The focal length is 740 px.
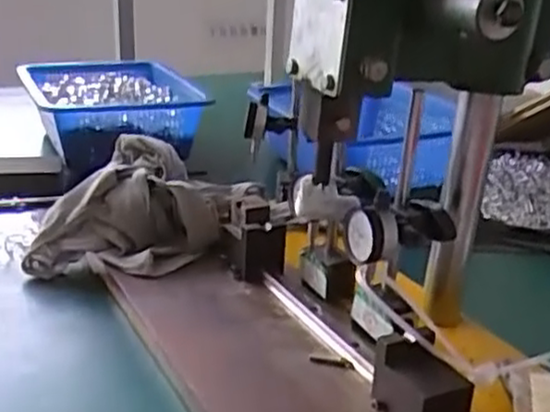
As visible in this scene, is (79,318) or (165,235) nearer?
(79,318)

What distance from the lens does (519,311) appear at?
2.607 feet

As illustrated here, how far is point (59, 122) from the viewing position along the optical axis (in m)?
0.976

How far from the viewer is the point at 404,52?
0.469m

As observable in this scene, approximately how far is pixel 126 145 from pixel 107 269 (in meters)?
0.149

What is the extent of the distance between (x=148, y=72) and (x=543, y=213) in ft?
2.085

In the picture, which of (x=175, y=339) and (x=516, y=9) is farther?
(x=175, y=339)

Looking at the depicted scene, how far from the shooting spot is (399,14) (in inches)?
17.93

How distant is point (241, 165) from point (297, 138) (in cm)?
23.7

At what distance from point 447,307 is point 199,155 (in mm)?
509

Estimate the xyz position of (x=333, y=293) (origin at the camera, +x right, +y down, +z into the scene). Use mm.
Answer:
(49, 74, 630)

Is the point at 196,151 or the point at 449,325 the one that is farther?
the point at 196,151

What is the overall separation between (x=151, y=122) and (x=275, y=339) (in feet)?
1.652

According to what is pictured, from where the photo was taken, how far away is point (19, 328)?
0.613m

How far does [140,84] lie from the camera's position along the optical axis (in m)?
1.150

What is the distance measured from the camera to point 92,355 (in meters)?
0.579

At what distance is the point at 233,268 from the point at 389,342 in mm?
215

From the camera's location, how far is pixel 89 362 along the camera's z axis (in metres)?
0.572

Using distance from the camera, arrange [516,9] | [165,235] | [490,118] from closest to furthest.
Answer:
[516,9], [490,118], [165,235]

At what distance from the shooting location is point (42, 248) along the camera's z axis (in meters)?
0.709

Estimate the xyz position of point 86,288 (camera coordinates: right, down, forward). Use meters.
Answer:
(-0.180, 0.079, 0.705)

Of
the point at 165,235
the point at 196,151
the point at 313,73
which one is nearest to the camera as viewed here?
the point at 313,73

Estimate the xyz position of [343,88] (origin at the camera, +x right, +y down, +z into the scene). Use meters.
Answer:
(0.043, -0.074, 0.470)
